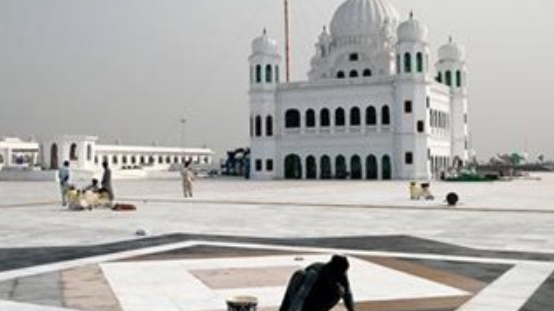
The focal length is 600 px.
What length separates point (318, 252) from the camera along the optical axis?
1053 centimetres

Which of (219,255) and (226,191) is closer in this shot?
(219,255)

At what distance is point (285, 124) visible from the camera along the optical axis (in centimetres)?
6410

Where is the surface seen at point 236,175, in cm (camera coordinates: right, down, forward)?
(-528, 263, 7779)

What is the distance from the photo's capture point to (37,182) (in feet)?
167

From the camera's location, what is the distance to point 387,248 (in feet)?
36.8

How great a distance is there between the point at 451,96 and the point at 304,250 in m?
65.8

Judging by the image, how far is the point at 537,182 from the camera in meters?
48.1

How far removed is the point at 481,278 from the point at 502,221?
9.06 metres

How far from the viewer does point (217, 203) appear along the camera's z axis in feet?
77.9

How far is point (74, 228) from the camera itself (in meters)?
14.6

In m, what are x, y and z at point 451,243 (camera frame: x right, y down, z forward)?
(3.44, 1.75, 12.03)

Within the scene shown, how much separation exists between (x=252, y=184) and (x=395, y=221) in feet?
103

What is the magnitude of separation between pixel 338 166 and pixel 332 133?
3.43 meters

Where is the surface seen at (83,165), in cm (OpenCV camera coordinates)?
(-2374, 118, 7181)

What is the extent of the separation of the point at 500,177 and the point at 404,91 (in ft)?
38.6

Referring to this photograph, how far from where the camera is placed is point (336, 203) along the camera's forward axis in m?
23.4

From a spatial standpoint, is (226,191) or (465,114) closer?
(226,191)

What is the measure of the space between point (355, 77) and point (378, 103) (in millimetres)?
5516

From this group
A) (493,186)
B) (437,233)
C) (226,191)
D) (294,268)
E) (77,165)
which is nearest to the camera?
(294,268)

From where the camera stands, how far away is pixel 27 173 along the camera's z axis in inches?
2185

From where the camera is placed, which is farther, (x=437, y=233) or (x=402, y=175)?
(x=402, y=175)

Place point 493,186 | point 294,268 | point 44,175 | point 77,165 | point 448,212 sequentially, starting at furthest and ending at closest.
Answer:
point 77,165, point 44,175, point 493,186, point 448,212, point 294,268
